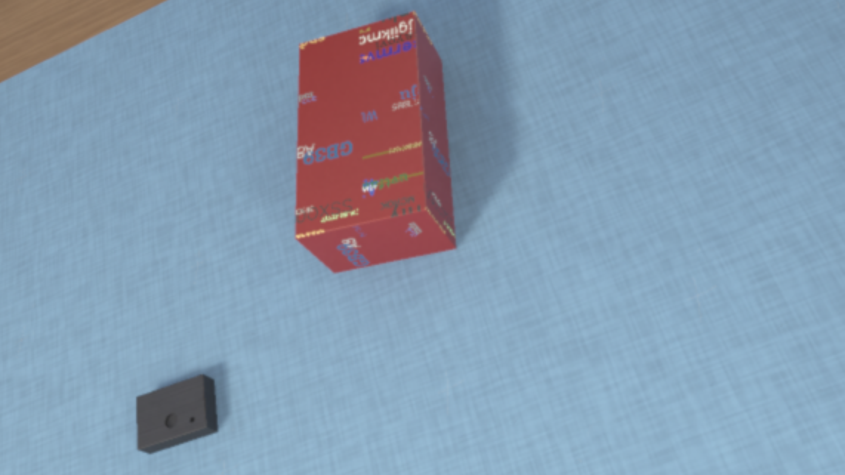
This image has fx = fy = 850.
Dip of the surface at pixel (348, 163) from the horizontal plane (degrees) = 0
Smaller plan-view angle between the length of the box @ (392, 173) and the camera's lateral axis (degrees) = 87
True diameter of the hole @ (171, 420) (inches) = 0.5
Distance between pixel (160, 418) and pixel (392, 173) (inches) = 10.6
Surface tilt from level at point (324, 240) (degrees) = 89
